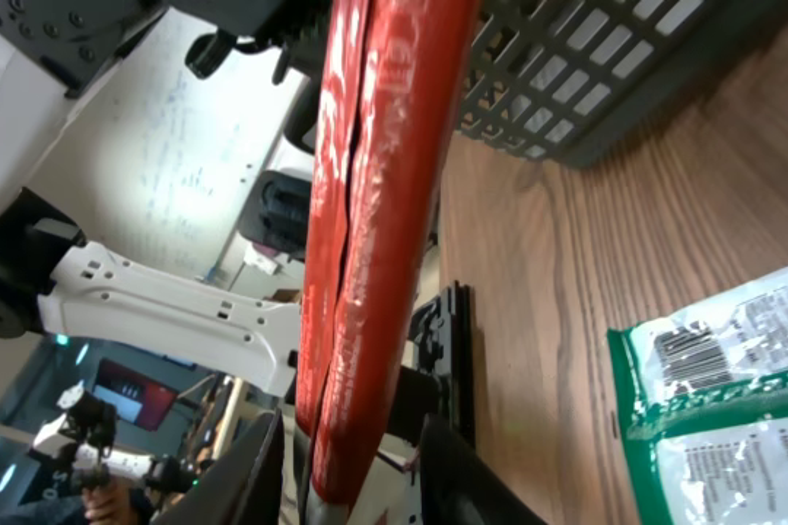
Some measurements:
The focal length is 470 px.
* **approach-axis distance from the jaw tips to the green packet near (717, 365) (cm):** 12.2
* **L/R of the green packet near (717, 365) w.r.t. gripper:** right
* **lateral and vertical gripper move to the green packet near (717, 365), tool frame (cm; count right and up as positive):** [18.3, -7.4]
